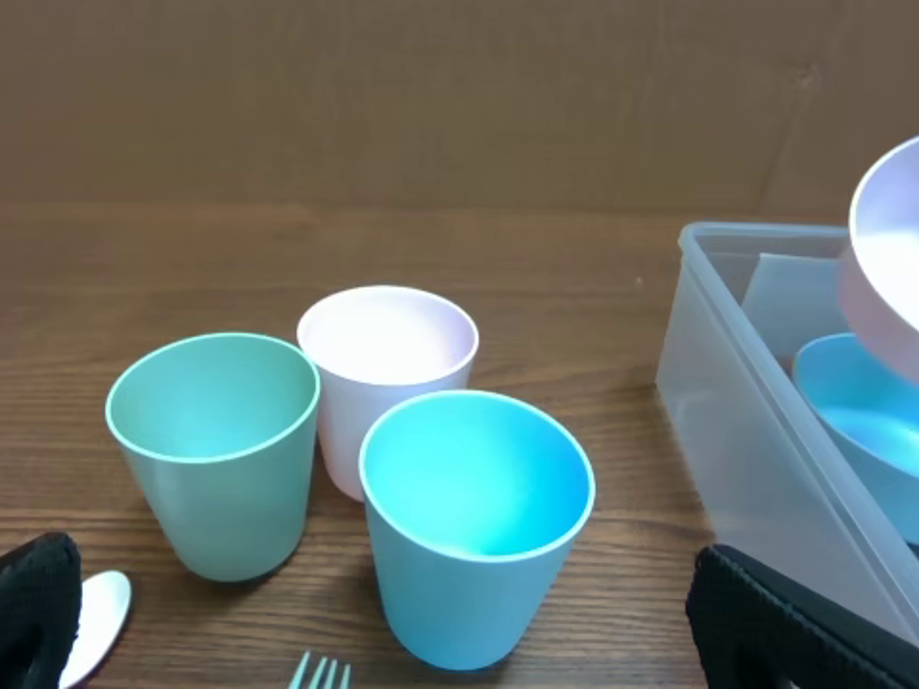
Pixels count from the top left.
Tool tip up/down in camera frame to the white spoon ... Down
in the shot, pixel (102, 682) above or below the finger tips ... Below
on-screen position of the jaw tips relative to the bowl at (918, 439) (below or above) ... Below
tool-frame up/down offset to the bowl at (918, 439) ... 12 centimetres down
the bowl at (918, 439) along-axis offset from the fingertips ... 21 centimetres
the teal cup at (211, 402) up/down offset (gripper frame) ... 7 centimetres down
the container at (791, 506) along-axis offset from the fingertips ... 10 centimetres
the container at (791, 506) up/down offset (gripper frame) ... 7 centimetres down
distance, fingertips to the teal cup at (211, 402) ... 20 centimetres
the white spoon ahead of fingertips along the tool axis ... 11 centimetres
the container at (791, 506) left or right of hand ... Right
